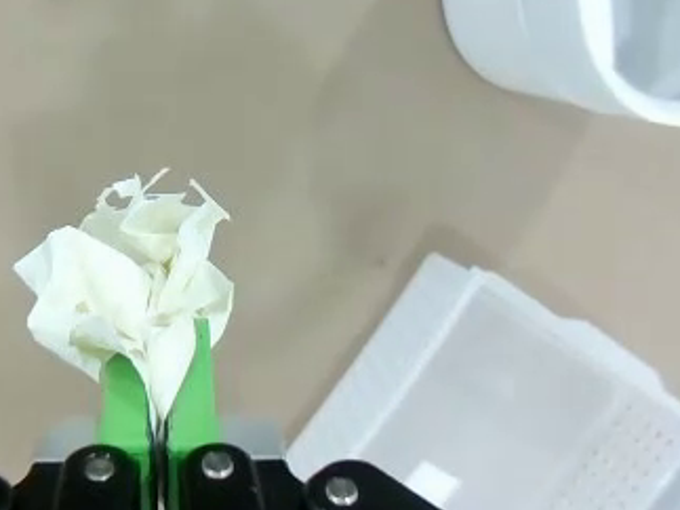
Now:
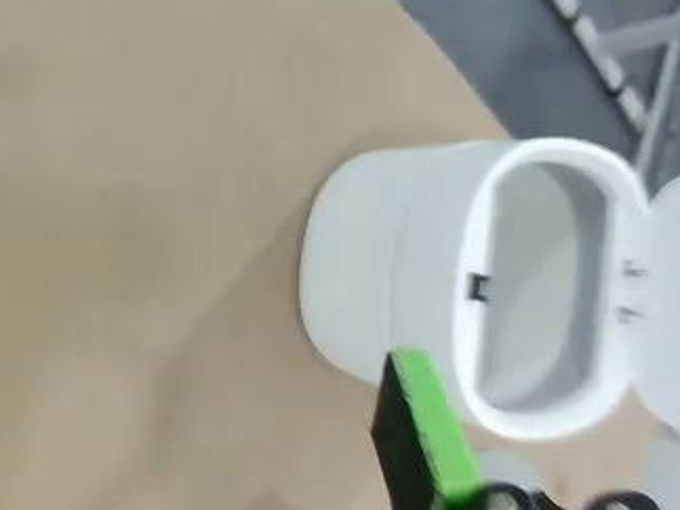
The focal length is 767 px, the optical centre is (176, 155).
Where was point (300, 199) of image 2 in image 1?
out of view
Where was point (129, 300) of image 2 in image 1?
[271, 32]
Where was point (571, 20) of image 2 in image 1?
out of view
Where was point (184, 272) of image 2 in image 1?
out of view
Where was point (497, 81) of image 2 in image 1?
out of view
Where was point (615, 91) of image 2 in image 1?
out of view
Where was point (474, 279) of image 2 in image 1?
out of view
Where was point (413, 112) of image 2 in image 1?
out of view
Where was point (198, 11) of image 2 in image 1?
out of view
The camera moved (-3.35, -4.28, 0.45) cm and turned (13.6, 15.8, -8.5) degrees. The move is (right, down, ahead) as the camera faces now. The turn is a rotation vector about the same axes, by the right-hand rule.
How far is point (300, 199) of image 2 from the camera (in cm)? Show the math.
Match in image 1: out of view, so can't triangulate
Depth: about 41.3 cm
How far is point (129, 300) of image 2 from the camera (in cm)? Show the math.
Match in image 1: (271, 32)
Lens distortion: small
Corrected for the turn = (271, 32) rotated by (-13.6, -15.8, 8.5) degrees = (61, 215)
Shift in y = 215 - 300 = -85 px
Pixels from centre = 215 - 155 = 60 px
Depth = (focal length * move down - pixels from centre * move ahead) / shift = (767 * (-4.28) - 60 * 0.45) / (-85) = (-3282.76 - 27) / (-85) = -3309.76 / (-85) = 38.9 cm
